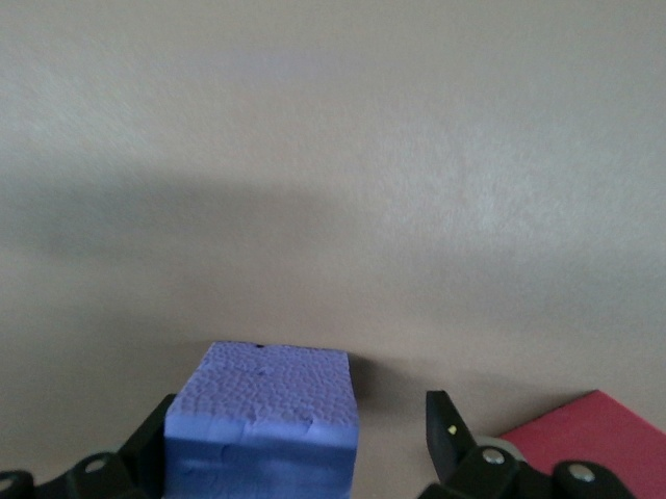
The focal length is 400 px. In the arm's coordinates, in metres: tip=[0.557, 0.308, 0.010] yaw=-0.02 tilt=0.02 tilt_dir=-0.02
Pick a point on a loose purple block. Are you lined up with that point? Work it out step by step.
Loose purple block: at (261, 426)
Where the gripper would land: (308, 397)
Error right in the picture ≈ -0.012 m
Error up in the picture ≈ 0.014 m, ignoring height (the point only appears below the landing spot because of the viewpoint)
Picture right, in the arm's axes = (cos(yaw), sin(yaw)) = (cos(-0.02), sin(-0.02)) = (1.000, -0.020)
Picture up, in the arm's axes = (-sin(yaw), cos(yaw)) = (0.020, 1.000)
Move = error right × picture right + error up × picture up = -0.012 × (1.000, -0.020) + 0.014 × (0.020, 1.000) = (-0.012, 0.014) m
New position = tip + move = (0.557, 0.308) + (-0.012, 0.014) = (0.545, 0.322) m
Length of the move = √((-0.012)² + 0.014²) = 0.018 m
Lined up (within 0.02 m)? 0.018 < 0.02, so yes
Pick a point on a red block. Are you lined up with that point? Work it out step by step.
Red block: at (593, 437)
Where the gripper would land: (308, 397)
Error right in the picture ≈ 0.116 m
Error up in the picture ≈ -0.019 m
Picture right, in the arm's axes = (cos(yaw), sin(yaw)) = (cos(-0.02), sin(-0.02)) = (1.000, -0.020)
Picture up, in the arm's axes = (-sin(yaw), cos(yaw)) = (0.020, 1.000)
Move = error right × picture right + error up × picture up = 0.116 × (1.000, -0.020) + (-0.019) × (0.020, 1.000) = (0.116, -0.021) m
New position = tip + move = (0.557, 0.308) + (0.116, -0.021) = (0.673, 0.287) m
Length of the move = √(0.116² + (-0.021)²) = 0.118 m
Lined up (within 0.02 m)? 0.118 ≥ 0.02, so no
